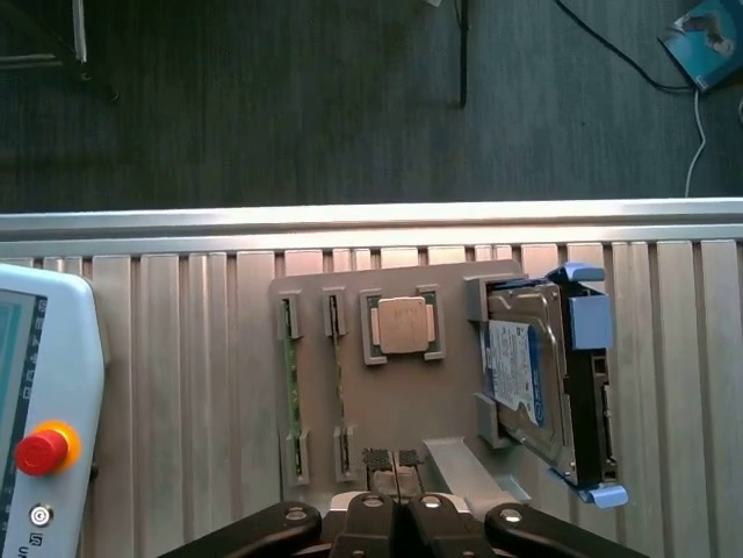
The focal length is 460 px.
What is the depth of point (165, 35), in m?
1.24
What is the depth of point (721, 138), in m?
1.30
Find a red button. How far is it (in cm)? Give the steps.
Location: (42, 450)
Edge pixels: (35, 433), (48, 473)
Size in pixels = sqrt((48 - 35)^2 + (473 - 433)^2) = 42 px
Real size ≈ 3.0 cm
Distance from the camera = focal length * real size / size in pixels = 460 * 3.0 / 42 = 32.9 cm
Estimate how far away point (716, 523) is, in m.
0.39
